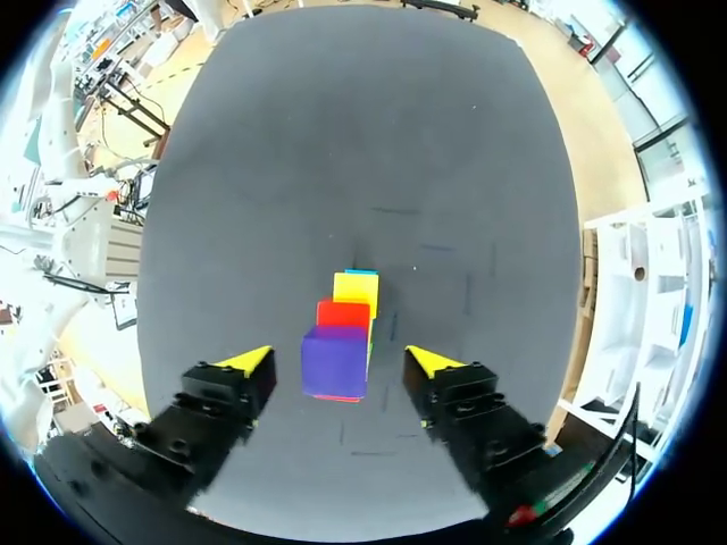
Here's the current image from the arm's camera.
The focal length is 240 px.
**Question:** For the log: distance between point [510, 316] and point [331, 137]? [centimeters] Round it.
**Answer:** I'd say 31 cm.

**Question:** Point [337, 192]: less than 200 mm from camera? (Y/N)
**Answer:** N.

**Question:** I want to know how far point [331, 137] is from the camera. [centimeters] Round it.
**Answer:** 26 cm or so.

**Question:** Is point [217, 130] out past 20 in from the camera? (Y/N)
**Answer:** N.

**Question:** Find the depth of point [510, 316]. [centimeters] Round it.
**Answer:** Depth: 24 cm.

